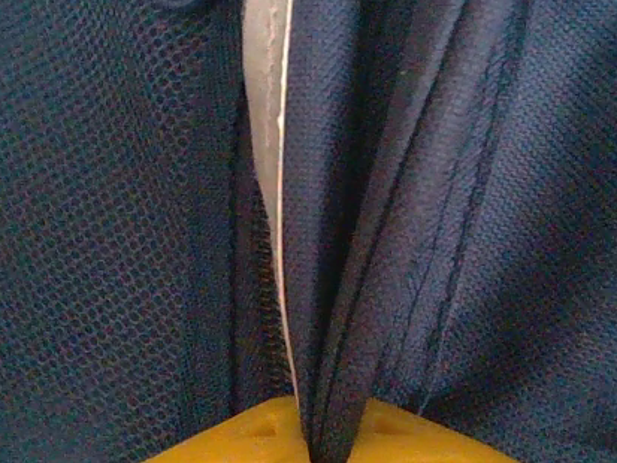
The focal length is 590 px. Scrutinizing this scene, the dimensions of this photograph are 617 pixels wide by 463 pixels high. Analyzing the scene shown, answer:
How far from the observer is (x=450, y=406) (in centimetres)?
11.5

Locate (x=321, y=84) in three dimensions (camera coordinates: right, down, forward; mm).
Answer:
(2, -20, 81)

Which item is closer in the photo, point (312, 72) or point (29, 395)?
point (312, 72)

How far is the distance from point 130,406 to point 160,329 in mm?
16

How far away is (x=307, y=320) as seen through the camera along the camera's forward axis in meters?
0.083

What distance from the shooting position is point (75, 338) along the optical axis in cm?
11.5

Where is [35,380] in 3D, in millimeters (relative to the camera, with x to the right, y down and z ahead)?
(-54, 29, 117)

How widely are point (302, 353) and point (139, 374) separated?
4.4cm

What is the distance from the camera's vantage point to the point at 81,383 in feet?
0.375

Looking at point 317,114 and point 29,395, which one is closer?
point 317,114

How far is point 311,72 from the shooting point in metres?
0.081

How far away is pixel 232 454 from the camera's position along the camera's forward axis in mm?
73

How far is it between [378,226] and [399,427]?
0.090 ft

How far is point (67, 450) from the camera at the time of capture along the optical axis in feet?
0.379

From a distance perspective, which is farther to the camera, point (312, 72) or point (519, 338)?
point (519, 338)

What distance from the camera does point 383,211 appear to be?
0.081 metres

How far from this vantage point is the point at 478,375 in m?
0.116

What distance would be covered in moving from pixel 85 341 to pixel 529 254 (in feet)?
0.292

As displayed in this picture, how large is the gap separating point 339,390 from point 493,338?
0.048 metres

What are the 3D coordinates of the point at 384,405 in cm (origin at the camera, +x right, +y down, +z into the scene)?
(1.1, 2.6, 8.8)

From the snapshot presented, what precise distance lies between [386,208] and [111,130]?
0.203 ft
